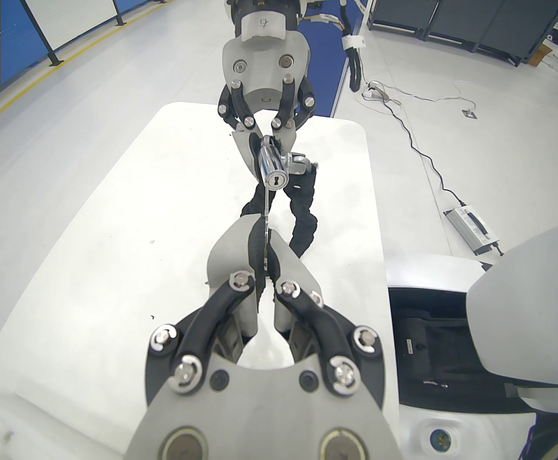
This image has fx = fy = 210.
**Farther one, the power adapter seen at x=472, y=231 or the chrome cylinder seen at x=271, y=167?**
That would be the power adapter.

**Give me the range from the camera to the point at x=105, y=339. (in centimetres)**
29.1 cm.

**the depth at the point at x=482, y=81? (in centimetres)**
About 218.6 cm from the camera.

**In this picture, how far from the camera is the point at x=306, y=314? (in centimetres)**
I'd estimate 7.9 cm.

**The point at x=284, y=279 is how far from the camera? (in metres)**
It's 0.094 m away.

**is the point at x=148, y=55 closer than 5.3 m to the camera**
Yes

